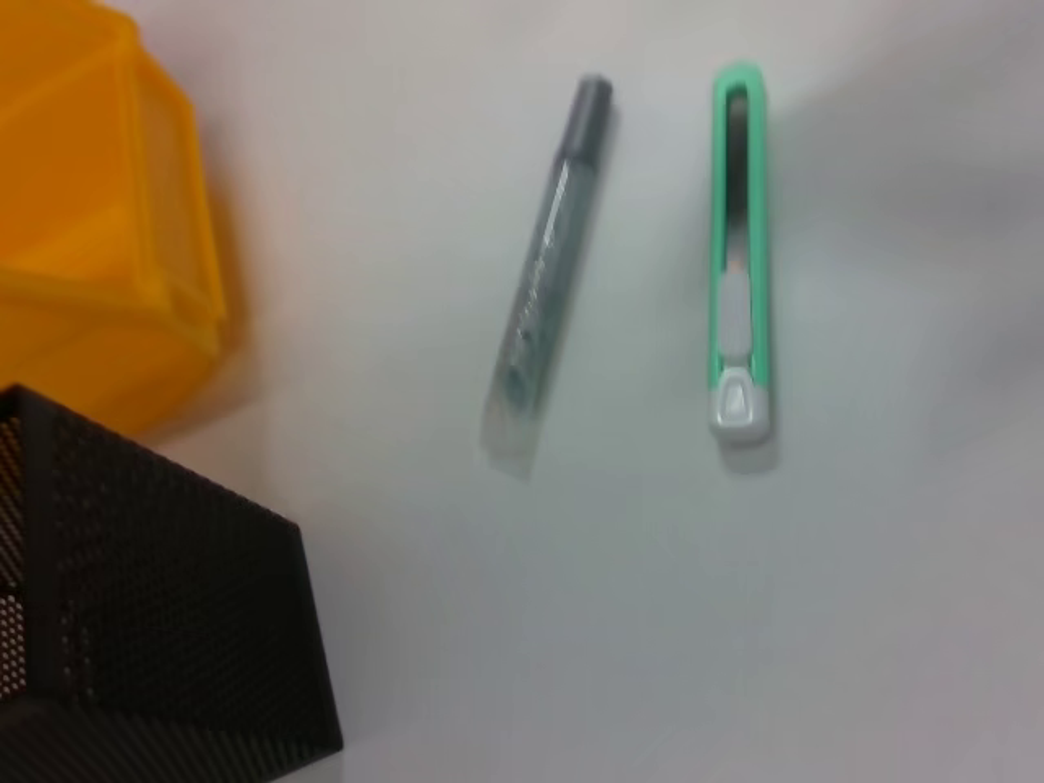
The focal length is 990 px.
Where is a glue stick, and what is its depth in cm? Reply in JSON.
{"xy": [547, 279], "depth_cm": 33.9}
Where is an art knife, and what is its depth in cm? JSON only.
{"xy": [738, 269], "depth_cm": 31.2}
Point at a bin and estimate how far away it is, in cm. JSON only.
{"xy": [97, 245], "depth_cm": 43.5}
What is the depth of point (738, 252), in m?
0.316
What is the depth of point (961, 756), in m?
0.230
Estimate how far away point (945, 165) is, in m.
0.309
